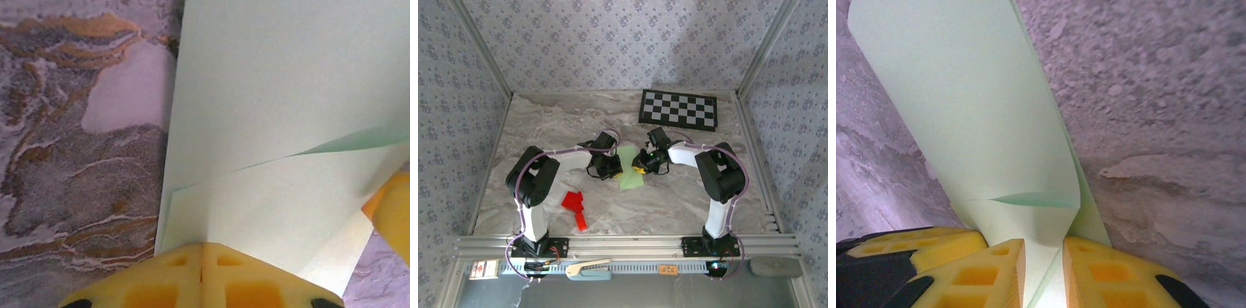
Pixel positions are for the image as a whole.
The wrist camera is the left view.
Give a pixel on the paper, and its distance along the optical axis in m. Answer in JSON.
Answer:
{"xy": [306, 49], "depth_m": 0.077}

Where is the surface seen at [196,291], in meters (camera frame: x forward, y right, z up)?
(0.067, -0.002, -0.025)

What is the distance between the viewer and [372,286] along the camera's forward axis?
0.601 feet

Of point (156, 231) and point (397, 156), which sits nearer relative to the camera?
point (156, 231)

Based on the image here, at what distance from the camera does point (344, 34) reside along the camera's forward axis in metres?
0.081

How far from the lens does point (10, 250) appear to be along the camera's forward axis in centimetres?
6.4

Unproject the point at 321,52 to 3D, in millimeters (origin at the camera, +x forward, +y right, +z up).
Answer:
(80, 27, 23)

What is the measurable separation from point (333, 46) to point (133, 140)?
0.051 metres

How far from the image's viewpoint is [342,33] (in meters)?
0.081

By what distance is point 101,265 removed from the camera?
0.078 meters

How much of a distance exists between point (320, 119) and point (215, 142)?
32 millimetres

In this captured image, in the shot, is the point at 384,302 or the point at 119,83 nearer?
the point at 119,83

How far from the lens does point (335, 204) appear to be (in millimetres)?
117

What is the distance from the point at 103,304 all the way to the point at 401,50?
0.096 metres

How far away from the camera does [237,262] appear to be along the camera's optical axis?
0.079 meters

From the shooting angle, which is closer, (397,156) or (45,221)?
(45,221)

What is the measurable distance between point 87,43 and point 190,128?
27 millimetres

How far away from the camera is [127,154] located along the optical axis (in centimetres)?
6.7
